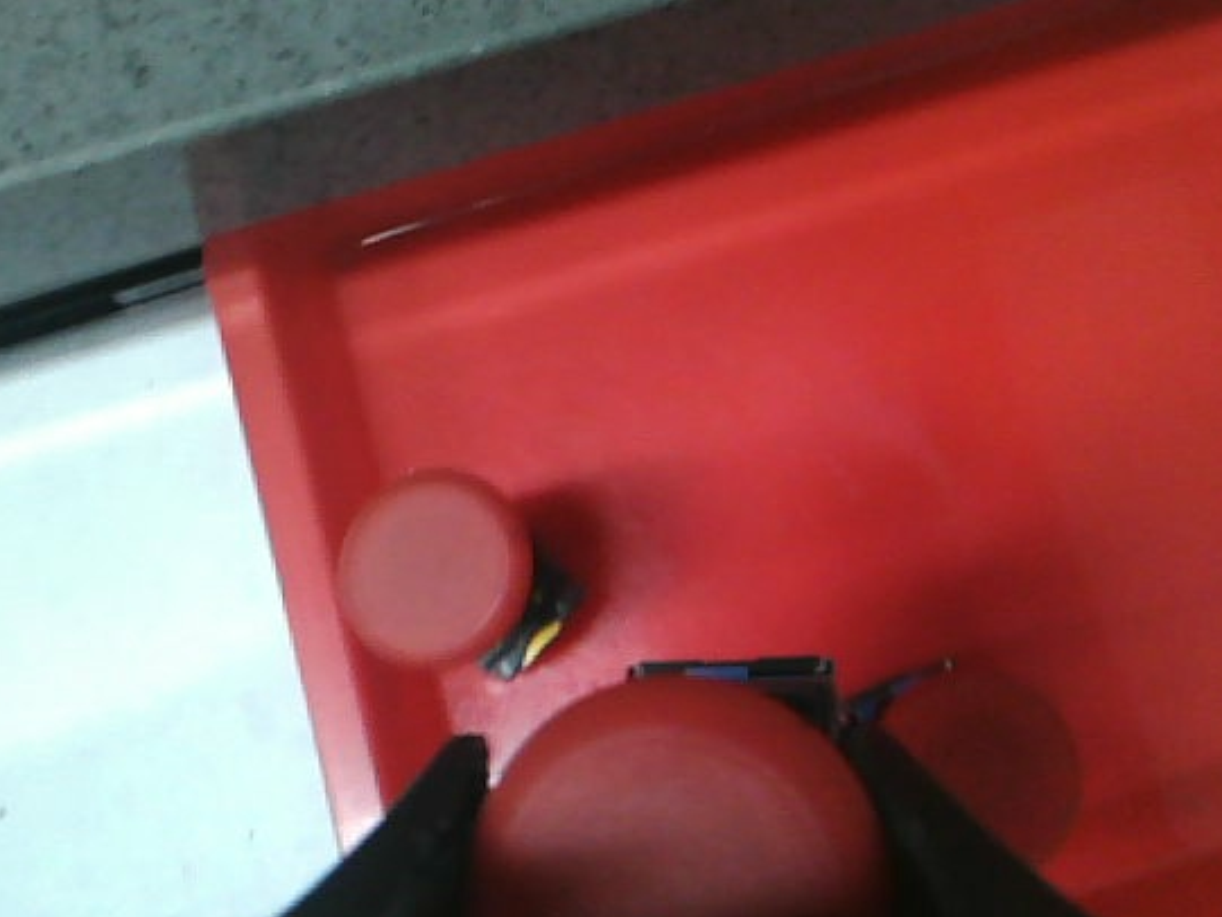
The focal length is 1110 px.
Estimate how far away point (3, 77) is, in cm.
21.9
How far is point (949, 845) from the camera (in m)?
0.09
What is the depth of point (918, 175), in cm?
30.4
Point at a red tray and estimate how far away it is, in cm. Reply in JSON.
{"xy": [988, 353], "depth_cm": 29.6}
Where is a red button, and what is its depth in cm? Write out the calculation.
Location: (434, 568)
Edges: (339, 566), (531, 566)
Apparent size = 531 - 339 = 192 px
Physical size: about 3.8 cm
Distance from the camera = focal length * physical size / apparent size = 1110 * 3.8 / 192 = 22.0 cm
